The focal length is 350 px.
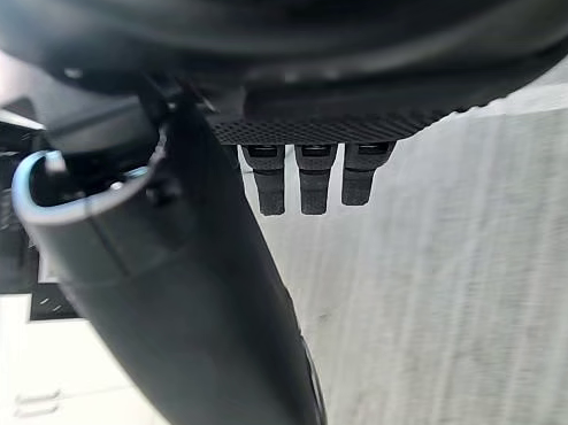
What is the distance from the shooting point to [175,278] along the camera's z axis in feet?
0.167

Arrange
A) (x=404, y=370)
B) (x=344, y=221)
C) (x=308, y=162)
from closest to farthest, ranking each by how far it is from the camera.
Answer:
(x=308, y=162), (x=404, y=370), (x=344, y=221)

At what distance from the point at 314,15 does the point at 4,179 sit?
1.398 metres

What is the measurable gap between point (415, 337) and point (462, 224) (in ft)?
0.870

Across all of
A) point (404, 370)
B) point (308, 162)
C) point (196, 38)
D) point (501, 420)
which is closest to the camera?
point (196, 38)

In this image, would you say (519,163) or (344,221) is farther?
(344,221)

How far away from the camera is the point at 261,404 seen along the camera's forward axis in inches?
2.38

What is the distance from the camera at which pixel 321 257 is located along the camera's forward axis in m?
1.018

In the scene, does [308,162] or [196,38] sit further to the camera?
[308,162]

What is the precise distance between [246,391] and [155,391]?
0.62 inches

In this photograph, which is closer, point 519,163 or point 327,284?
point 519,163

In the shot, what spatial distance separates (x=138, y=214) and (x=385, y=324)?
0.848m

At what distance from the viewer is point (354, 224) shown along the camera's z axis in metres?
0.926

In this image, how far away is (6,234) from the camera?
1.133 metres

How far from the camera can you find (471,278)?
0.663m

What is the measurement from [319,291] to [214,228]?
3.242 feet

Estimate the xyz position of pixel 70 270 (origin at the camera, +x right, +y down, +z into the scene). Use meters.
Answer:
(-0.031, 0.008, 0.050)

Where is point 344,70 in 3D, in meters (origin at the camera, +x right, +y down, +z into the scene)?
(0.009, -0.020, 0.052)

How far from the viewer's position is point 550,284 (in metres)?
0.560

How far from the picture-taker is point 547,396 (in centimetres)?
53.6

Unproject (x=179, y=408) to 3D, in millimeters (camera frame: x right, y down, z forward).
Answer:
(-19, 35, 59)

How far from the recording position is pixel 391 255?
0.819 meters

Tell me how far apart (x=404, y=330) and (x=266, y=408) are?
2.601 ft
